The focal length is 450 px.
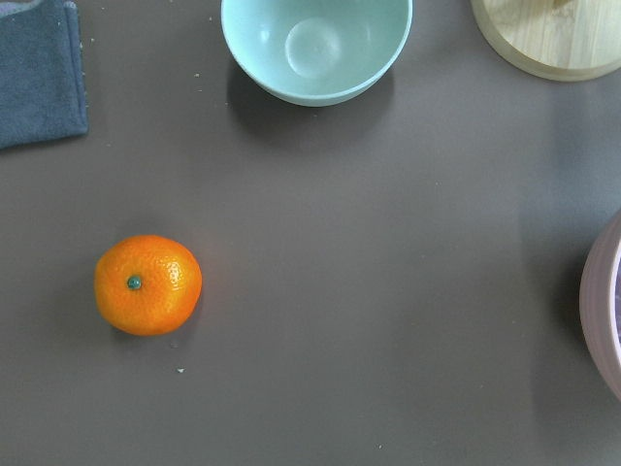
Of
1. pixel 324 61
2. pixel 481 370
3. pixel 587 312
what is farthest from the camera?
pixel 324 61

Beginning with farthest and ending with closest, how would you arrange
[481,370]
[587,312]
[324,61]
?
[324,61]
[481,370]
[587,312]

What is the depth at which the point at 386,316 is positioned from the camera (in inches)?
13.55

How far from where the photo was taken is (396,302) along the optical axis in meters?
0.345

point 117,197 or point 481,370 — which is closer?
point 481,370

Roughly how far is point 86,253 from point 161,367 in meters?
0.109

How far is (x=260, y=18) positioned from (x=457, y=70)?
0.164m

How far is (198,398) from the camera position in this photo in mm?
342

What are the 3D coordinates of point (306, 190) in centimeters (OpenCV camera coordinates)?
(-0.4, -3.3, 35.9)

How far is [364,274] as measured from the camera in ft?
1.145

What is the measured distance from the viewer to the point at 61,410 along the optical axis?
344 mm

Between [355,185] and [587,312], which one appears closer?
[587,312]

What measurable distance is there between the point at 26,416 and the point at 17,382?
0.086 ft

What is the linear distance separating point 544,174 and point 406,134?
0.370 ft

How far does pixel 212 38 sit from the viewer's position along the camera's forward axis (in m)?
0.379

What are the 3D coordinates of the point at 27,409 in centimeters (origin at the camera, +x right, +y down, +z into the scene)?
(-22.0, 13.7, 34.5)

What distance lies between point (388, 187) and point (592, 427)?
0.762ft

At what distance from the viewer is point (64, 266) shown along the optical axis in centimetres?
35.9

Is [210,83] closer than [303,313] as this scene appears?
No

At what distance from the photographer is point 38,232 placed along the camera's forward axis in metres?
0.363

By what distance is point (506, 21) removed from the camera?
0.358m

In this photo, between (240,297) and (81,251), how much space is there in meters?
0.134

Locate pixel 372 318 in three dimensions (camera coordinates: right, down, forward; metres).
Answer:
(0.046, 0.067, 0.344)
